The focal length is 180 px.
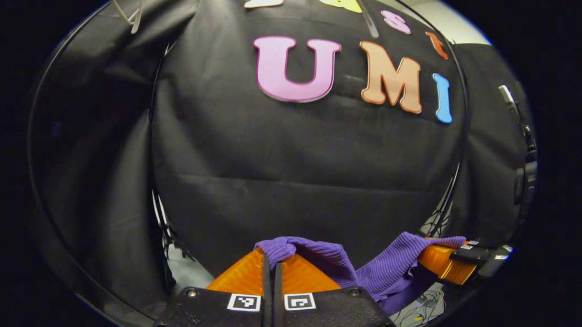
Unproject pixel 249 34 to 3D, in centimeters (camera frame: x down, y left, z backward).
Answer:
(-50.4, 12.3, -44.2)

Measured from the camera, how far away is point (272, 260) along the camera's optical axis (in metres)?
0.109

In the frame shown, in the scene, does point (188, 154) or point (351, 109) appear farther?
point (351, 109)

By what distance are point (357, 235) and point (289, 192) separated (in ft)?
1.130

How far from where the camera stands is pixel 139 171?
1.310 feet

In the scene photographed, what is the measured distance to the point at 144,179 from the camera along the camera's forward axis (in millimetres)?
414

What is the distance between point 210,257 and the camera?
0.580 m

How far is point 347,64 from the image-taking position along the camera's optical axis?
511 mm

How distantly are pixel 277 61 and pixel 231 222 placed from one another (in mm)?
620

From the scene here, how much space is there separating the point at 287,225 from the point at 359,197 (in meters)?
0.281

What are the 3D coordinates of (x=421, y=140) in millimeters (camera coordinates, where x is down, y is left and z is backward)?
(-101, -503, -538)

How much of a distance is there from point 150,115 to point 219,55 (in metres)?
0.317

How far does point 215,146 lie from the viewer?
478 millimetres

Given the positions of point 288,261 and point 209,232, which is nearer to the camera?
point 288,261

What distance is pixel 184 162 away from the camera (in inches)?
18.04

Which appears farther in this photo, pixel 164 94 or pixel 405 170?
pixel 405 170

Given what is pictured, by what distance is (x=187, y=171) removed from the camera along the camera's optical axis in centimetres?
46.3
